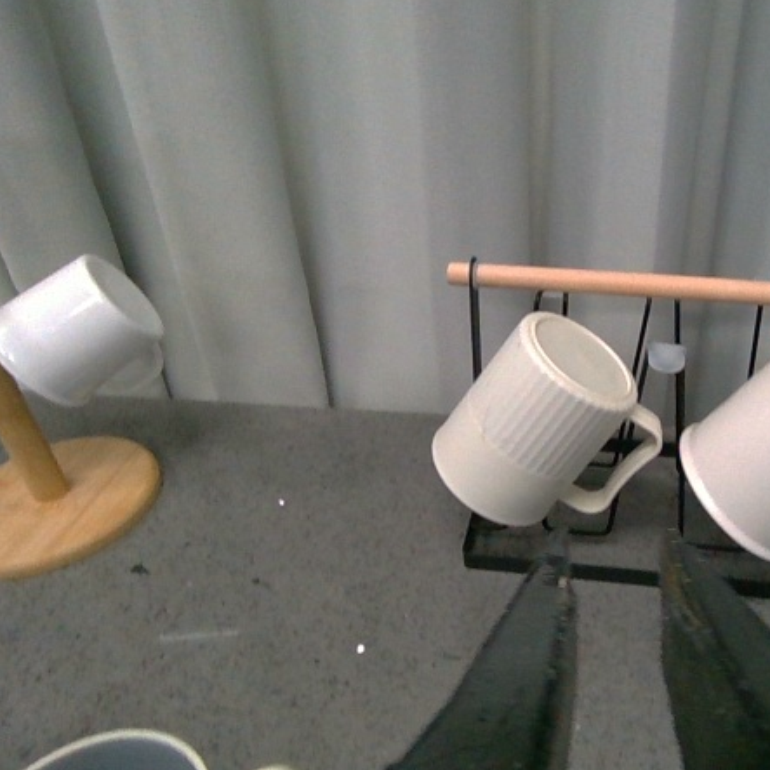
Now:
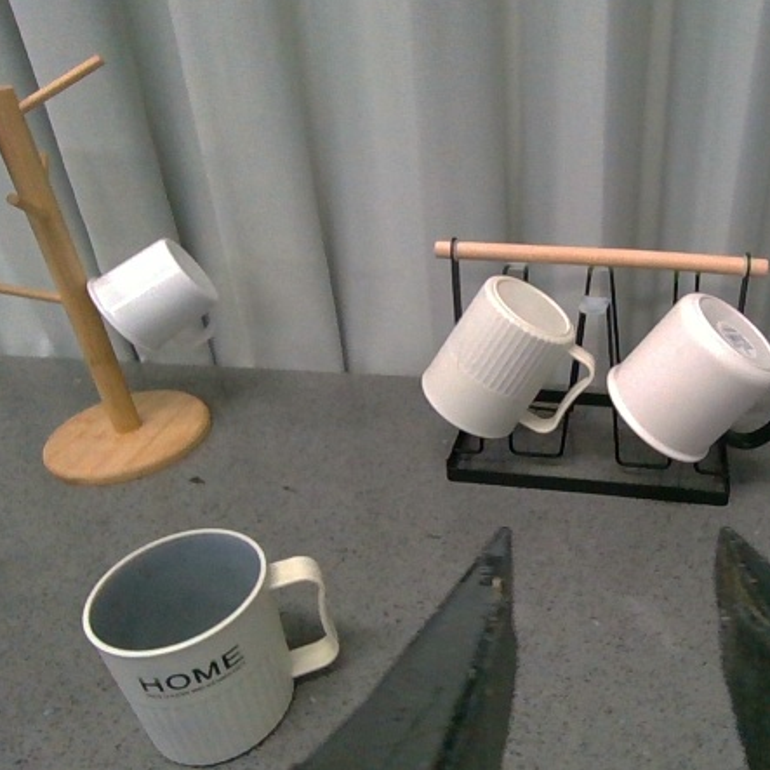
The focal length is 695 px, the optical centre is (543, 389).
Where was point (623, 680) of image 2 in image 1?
out of view
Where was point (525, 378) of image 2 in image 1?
[574, 454]
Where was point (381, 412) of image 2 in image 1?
[376, 465]
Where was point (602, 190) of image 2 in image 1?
[658, 189]
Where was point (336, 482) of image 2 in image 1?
[320, 571]
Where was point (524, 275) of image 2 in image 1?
[563, 305]
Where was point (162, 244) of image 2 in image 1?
[83, 264]
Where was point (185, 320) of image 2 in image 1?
[116, 363]
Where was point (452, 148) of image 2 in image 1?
[466, 134]
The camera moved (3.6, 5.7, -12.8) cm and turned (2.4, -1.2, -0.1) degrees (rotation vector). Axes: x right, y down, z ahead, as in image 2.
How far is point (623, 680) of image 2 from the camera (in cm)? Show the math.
Match in image 1: out of view, so can't triangulate
Depth ≈ 40.3 cm
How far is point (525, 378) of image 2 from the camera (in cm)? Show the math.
Match in image 1: (574, 454)
Lens distortion: small
Corrected for the turn = (574, 454) rotated by (-2.4, 1.2, 0.1) degrees = (589, 484)
Shift in y = 484 - 378 = 106 px
Pixels from centre = 484 - 389 = 95 px
Depth = (focal length × move down - pixels from centre × move ahead) / shift = (695 × 5.7 - 95 × (-12.8)) / 106 = (3961.5 - (-1216)) / 106 = 5177.5 / 106 = 48.8 cm
